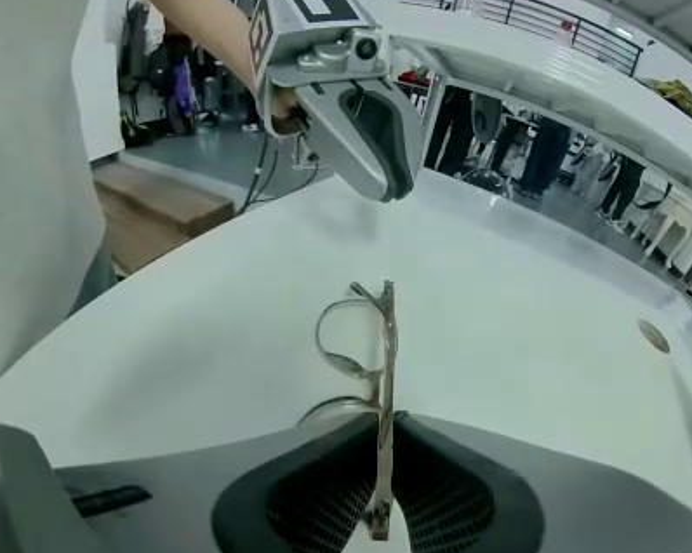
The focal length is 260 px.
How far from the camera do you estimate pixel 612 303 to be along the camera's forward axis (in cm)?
23.2

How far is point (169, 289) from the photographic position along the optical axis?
18.3cm

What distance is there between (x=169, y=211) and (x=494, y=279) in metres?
1.657

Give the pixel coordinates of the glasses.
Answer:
[352, 336]

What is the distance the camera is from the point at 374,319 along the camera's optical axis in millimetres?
180

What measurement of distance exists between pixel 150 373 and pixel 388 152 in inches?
8.25

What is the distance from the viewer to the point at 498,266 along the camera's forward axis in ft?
0.848

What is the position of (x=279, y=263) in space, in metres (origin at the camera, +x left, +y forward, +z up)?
(0.056, 0.219, 0.011)

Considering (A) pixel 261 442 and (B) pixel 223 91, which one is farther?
(B) pixel 223 91

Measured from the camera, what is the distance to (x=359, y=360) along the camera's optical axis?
153 millimetres

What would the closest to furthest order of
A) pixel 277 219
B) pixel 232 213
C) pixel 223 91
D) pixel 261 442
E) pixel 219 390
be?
pixel 261 442
pixel 219 390
pixel 277 219
pixel 232 213
pixel 223 91

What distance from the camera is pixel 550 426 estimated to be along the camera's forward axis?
12.0 cm

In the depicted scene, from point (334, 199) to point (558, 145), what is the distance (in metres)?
2.969

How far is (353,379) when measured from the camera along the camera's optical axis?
143 millimetres

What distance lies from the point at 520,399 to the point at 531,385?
0.056 ft

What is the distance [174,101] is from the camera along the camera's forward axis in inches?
102.90

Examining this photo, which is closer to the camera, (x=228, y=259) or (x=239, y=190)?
(x=228, y=259)

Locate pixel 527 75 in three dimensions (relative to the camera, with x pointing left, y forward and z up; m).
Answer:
(-0.231, 0.249, 0.274)
